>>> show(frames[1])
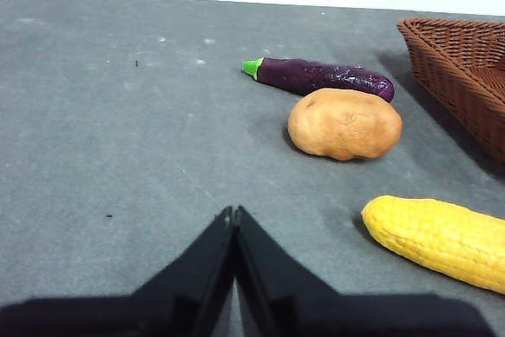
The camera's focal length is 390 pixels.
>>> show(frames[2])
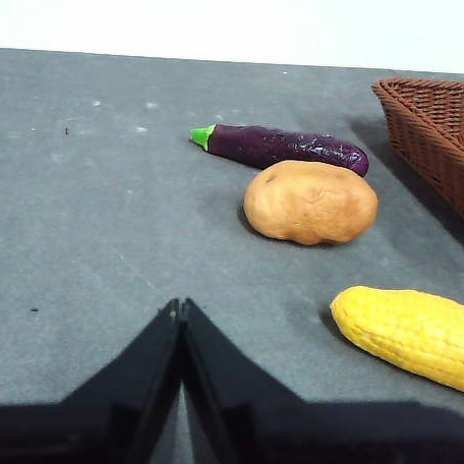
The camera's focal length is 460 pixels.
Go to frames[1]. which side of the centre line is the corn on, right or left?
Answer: right
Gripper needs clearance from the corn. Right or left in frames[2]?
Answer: left
